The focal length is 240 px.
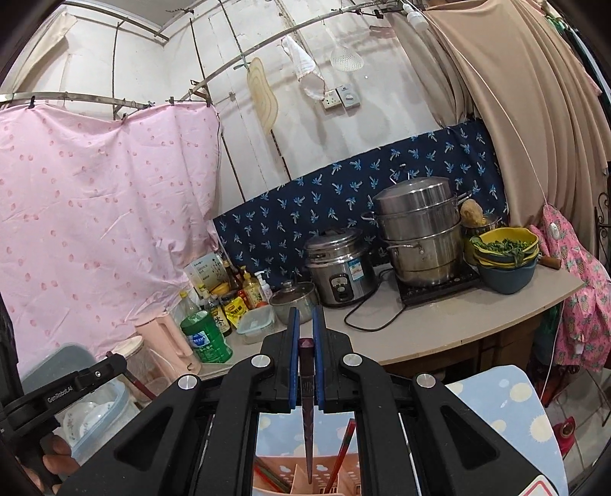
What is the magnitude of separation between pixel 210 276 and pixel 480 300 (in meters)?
1.140

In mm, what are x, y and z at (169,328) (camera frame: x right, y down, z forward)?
(-408, 213, 592)

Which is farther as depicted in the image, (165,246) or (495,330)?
(165,246)

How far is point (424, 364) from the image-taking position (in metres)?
0.607

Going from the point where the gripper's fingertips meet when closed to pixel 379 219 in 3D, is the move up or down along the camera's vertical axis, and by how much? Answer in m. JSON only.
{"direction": "up", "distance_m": 0.157}

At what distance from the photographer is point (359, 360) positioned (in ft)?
0.250

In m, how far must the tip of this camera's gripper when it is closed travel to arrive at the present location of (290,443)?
0.458

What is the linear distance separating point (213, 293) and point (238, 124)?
2.976 ft

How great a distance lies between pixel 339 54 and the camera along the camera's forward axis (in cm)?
73.2

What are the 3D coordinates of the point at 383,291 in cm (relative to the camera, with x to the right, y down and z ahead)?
(29.5, 13.7, 88.1)

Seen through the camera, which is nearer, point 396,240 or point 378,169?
point 396,240

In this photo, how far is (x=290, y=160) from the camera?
3.690 ft

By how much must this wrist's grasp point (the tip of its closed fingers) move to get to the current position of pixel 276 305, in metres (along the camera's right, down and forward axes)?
(-0.112, 0.141, 0.717)

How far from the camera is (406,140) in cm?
86.2

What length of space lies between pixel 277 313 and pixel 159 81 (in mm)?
1576

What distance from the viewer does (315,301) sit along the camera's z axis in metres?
0.884

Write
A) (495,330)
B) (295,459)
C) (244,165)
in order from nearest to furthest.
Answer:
(295,459) < (495,330) < (244,165)

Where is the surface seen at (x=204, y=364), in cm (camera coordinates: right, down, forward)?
(-35.8, 38.1, 71.2)

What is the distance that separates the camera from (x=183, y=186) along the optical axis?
3.149ft

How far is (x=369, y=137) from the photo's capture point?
100.6 centimetres

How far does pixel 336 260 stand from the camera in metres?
0.819

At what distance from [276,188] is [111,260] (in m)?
0.776

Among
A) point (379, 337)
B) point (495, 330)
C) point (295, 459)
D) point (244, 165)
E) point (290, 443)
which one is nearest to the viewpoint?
point (295, 459)

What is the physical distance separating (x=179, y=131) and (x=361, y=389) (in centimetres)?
127.6

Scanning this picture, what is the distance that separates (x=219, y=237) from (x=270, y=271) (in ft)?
1.103

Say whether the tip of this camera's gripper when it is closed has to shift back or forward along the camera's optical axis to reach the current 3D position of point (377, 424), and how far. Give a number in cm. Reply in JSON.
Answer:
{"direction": "back", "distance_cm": 8.1}
